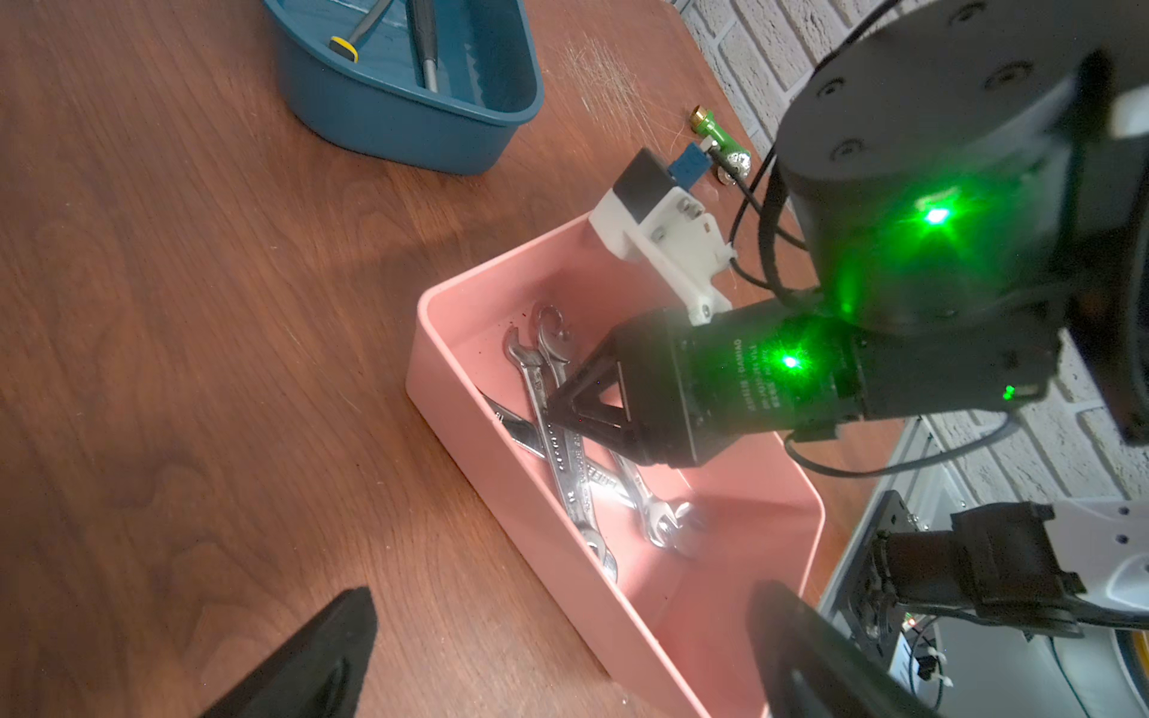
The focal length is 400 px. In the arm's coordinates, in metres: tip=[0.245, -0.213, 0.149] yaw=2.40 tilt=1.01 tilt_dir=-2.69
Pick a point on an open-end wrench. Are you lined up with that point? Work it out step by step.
Open-end wrench: at (572, 484)
Where the gripper would land if lowered vertically: (430, 576)
Gap right in the image ≈ 0.079 m
Gap up in the image ≈ 0.048 m
Image right, in the arm's axes = (cos(yaw), sin(yaw)) = (cos(2.40), sin(2.40)) = (-0.737, 0.675)
Image up, in the arm's axes = (-sin(yaw), cos(yaw)) = (-0.675, -0.737)
Move = gap right × image right + gap up × image up = 0.079 × (-0.737, 0.675) + 0.048 × (-0.675, -0.737) = (-0.091, 0.018) m
Target = tip + move = (0.245, -0.213) + (-0.091, 0.018) = (0.154, -0.195) m
Length of the move = √((-0.091)² + 0.018²) = 0.093 m
Lined up (within 0.02 m)? 0.093 ≥ 0.02, so no
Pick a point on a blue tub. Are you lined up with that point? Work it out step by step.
Blue tub: at (365, 106)
Where the gripper would land if lowered vertically: (430, 576)
Gap right in the image ≈ -0.080 m
Gap up in the image ≈ 0.225 m
Image right, in the arm's axes = (cos(yaw), sin(yaw)) = (cos(2.40), sin(2.40)) = (-0.737, 0.675)
Image up, in the arm's axes = (-sin(yaw), cos(yaw)) = (-0.675, -0.737)
Move = gap right × image right + gap up × image up = -0.080 × (-0.737, 0.675) + 0.225 × (-0.675, -0.737) = (-0.093, -0.220) m
Target = tip + move = (0.245, -0.213) + (-0.093, -0.220) = (0.152, -0.433) m
Length of the move = √((-0.093)² + (-0.220)²) = 0.239 m
Lined up (within 0.02 m)? 0.239 ≥ 0.02, so no
